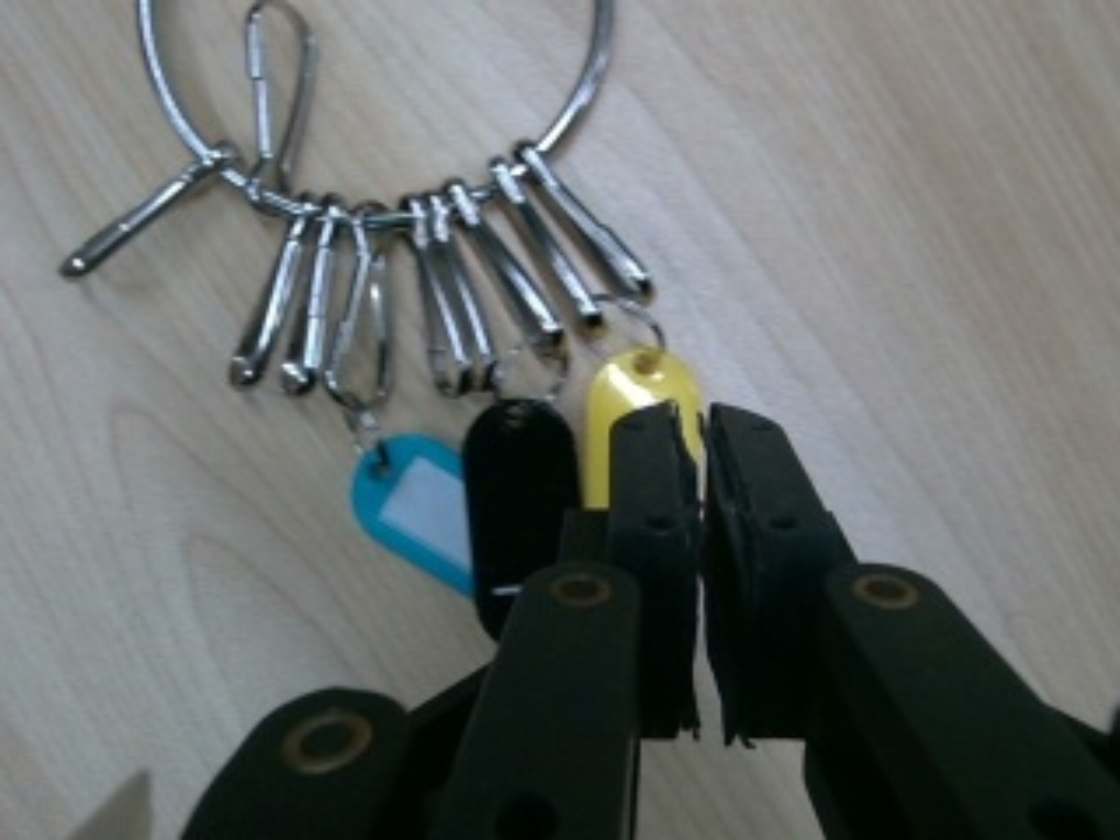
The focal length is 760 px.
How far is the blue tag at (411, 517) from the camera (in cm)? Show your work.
Physical size ≈ 2.0 cm
Edge pixels: (360, 523), (468, 512)
Apparent size = √((468 - 360)² + (523 - 512)²) = 109 px
Depth = focal length × physical size / apparent size = 760 × 2.0 / 109 = 13.9 cm
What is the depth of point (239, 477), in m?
0.14
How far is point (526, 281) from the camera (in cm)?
14.6
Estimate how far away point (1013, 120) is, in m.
0.15
